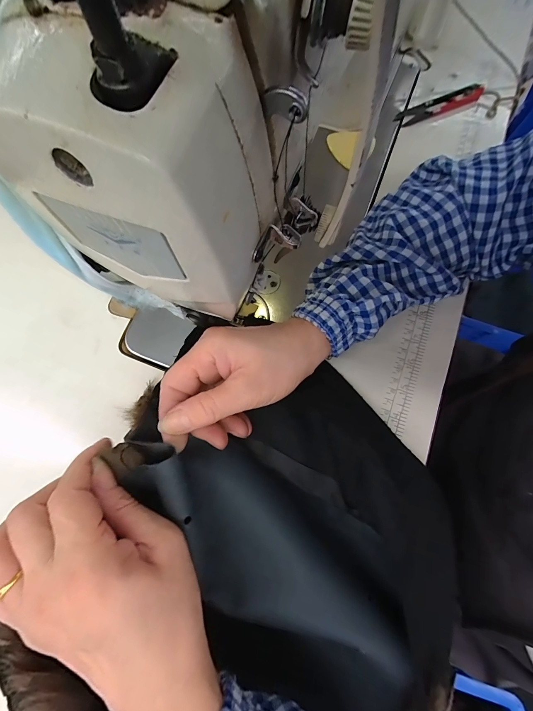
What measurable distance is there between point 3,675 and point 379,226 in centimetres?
36.4

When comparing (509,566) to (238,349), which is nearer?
(238,349)

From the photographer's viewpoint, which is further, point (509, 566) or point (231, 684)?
point (509, 566)

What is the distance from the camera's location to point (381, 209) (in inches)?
10.39

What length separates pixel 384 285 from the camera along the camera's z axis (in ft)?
0.727

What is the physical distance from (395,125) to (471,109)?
0.308 ft

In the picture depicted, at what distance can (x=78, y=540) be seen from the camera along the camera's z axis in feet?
0.472

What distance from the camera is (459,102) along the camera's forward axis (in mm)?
358

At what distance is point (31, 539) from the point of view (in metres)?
0.151

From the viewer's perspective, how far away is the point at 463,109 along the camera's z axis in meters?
0.355

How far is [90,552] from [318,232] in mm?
201

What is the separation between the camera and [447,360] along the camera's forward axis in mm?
274

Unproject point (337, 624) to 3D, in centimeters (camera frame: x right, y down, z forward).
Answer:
(4.5, 16.9, 18.7)

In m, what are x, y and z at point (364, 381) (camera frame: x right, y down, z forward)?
(0.090, 0.024, 0.273)

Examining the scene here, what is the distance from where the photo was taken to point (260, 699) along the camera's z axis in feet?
0.585

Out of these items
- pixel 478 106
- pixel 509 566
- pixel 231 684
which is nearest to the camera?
pixel 231 684

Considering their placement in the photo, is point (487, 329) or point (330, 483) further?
point (487, 329)

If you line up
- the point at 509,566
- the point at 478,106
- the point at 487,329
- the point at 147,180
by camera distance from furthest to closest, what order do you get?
the point at 487,329 > the point at 478,106 > the point at 509,566 > the point at 147,180

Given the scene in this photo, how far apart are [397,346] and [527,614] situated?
20.7cm

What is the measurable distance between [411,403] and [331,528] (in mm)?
126

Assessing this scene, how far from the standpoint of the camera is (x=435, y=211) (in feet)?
0.770

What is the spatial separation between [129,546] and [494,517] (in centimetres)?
26.9

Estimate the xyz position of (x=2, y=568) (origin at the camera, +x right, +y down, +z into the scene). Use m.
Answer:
(-0.131, 0.106, 0.148)
